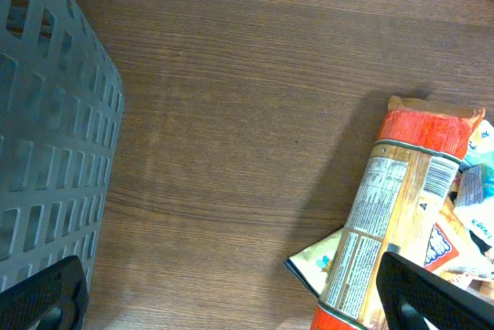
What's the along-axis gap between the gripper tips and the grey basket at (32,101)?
In the pointing direction, the distance still to close between the jaws and the grey basket is 8.8cm.
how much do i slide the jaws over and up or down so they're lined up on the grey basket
Aligning the claw with the grey basket in the gripper's frame takes 10.9cm left and 3.3cm up.
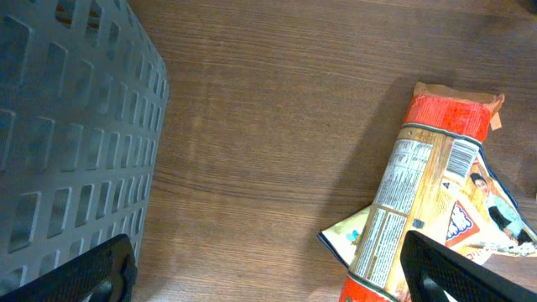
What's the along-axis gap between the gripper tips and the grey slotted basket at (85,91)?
In the pointing direction, the distance still to close between the jaws and the grey slotted basket is 10.7cm.
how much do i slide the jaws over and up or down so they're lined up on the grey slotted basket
Aligning the claw with the grey slotted basket in the gripper's frame takes 12.1cm left and 3.0cm up.
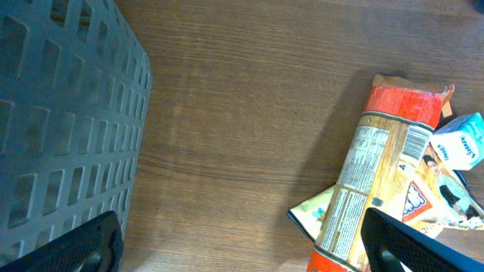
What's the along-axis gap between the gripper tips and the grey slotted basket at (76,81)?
In the pointing direction, the distance still to close between the jaws and the grey slotted basket is 10.6cm.
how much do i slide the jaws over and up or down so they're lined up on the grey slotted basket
Aligning the claw with the grey slotted basket in the gripper's frame takes 12.1cm left and 3.0cm up.
